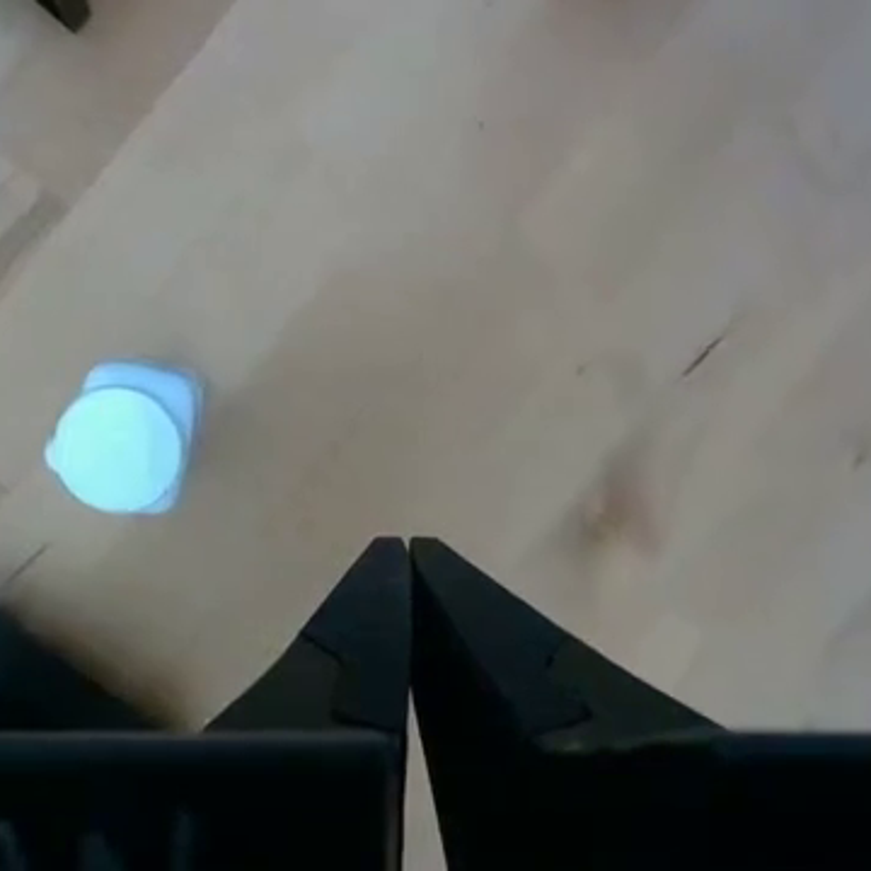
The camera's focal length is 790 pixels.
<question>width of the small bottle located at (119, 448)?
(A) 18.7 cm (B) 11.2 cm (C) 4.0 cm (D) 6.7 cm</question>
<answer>(C) 4.0 cm</answer>
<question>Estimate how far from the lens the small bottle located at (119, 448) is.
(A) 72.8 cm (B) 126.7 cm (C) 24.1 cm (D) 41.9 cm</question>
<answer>(C) 24.1 cm</answer>
